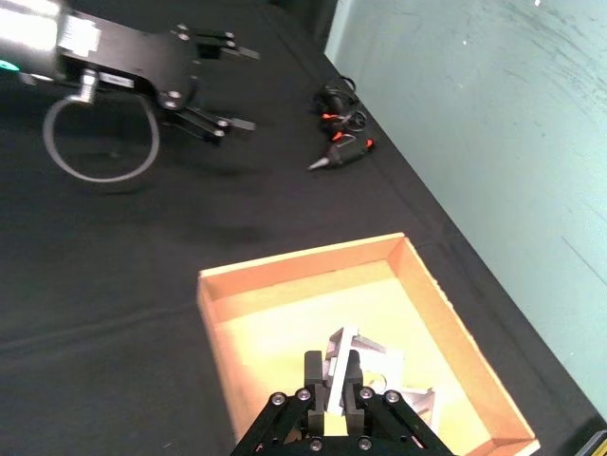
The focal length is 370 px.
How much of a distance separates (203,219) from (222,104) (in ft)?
0.624

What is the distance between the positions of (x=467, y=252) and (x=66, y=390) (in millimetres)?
407

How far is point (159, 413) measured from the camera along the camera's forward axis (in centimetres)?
24.7

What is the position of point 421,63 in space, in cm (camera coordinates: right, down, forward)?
(26.1, -36.3, 81.4)

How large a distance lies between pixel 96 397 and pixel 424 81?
0.821 meters

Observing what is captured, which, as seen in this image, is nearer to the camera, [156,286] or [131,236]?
[156,286]

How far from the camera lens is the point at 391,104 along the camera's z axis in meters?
0.916

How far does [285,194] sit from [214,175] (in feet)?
0.254

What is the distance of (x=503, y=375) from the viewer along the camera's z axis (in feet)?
1.150

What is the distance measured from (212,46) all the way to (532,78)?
1.803ft

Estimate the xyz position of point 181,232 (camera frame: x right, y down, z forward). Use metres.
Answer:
(-0.110, 0.003, 0.339)

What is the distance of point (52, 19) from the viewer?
0.253m

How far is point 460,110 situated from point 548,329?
438 mm

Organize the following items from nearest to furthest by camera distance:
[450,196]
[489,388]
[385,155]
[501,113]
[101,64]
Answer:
[101,64] → [489,388] → [385,155] → [501,113] → [450,196]

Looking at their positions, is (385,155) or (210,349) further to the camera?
(385,155)

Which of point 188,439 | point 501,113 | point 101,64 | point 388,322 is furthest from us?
point 501,113

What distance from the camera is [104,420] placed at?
236mm

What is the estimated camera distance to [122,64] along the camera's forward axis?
0.279 m

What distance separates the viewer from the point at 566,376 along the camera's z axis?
1.211 feet

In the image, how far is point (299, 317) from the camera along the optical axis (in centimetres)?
32.2

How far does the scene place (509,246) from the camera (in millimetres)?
690

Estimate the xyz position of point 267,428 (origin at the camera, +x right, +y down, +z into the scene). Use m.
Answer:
(-0.011, 0.064, 0.118)

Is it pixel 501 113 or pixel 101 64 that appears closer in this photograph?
pixel 101 64
